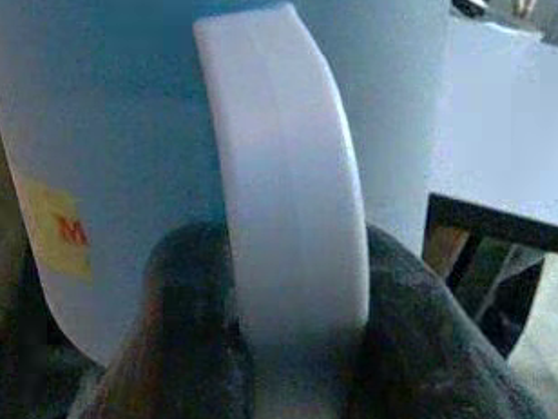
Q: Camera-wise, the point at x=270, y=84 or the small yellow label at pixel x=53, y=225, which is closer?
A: point at x=270, y=84
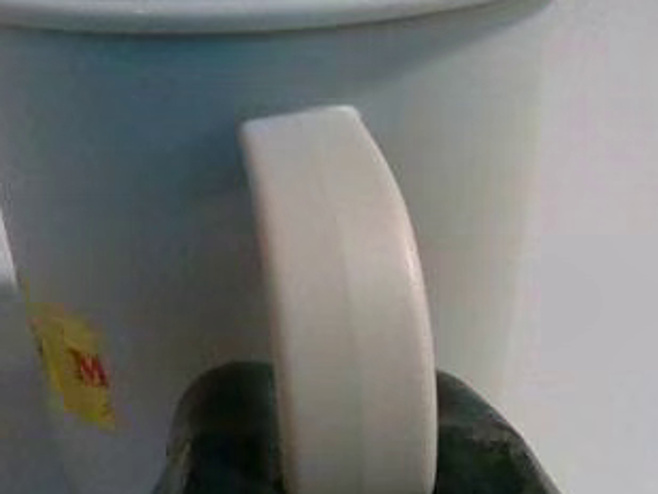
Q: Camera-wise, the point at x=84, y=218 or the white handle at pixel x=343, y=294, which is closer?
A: white handle at pixel x=343, y=294
